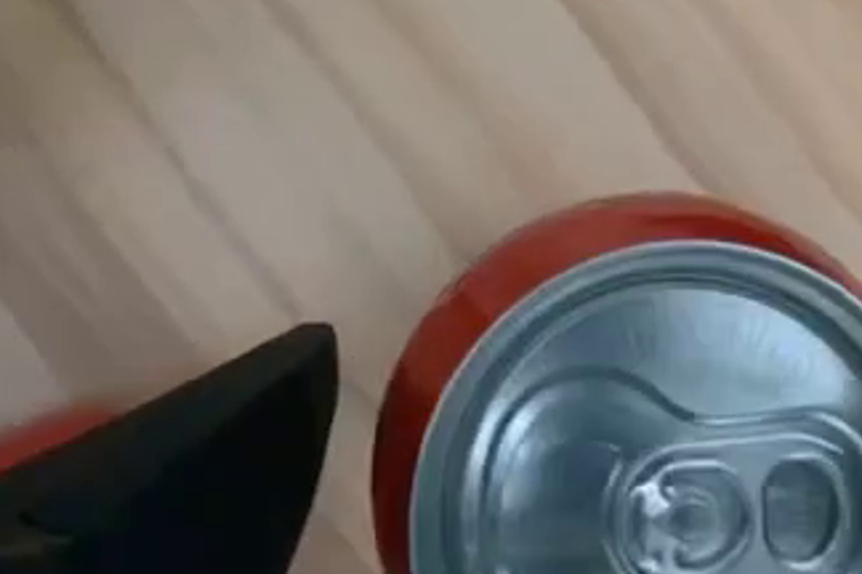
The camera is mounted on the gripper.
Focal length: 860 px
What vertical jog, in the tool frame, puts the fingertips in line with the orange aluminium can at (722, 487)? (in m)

0.004 down

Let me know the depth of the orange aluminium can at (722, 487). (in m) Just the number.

0.090

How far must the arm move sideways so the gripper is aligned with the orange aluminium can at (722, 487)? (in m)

0.006 right

